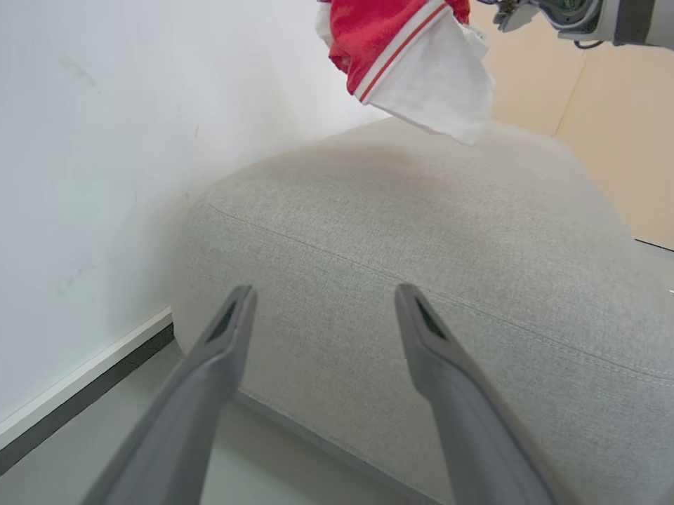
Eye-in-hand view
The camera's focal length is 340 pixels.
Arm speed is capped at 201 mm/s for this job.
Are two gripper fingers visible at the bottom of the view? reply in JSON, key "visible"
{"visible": true}
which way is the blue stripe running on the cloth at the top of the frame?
The stripe on that cloth is red, not blue, and it runs diagonally across the white part.
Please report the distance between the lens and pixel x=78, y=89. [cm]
34.0cm
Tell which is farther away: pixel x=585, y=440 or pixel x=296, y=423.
pixel x=296, y=423
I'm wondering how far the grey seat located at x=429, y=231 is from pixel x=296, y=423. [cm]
27.8cm
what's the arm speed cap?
201 mm/s
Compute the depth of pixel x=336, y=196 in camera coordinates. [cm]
38.1cm
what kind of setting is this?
It's indoors, with a fabric-covered piece of furniture on a smooth grey floor beside a white wall.
